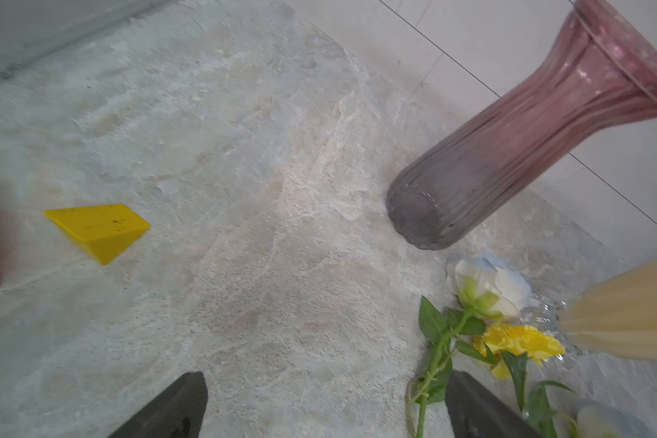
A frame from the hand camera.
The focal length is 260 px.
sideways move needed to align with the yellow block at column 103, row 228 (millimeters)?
left 149 mm

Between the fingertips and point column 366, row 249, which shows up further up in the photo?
point column 366, row 249

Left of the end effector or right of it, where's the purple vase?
right

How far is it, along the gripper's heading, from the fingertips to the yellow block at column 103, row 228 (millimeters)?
~94 mm

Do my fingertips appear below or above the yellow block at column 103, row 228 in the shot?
below

